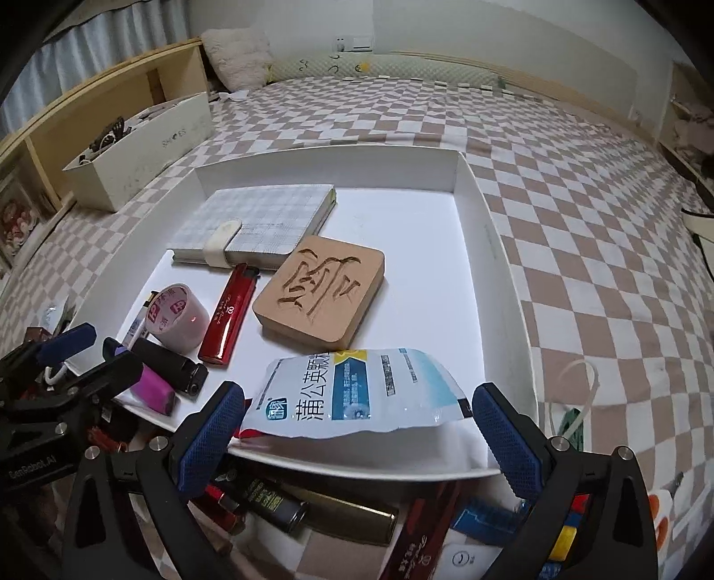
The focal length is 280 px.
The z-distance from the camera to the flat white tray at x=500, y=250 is 5.6 inches.
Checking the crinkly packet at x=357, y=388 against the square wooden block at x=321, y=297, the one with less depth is the crinkly packet.
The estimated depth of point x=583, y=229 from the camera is 9.1 inches.
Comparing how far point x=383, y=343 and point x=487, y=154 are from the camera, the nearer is point x=383, y=343.
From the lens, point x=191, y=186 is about 10.4 inches away.
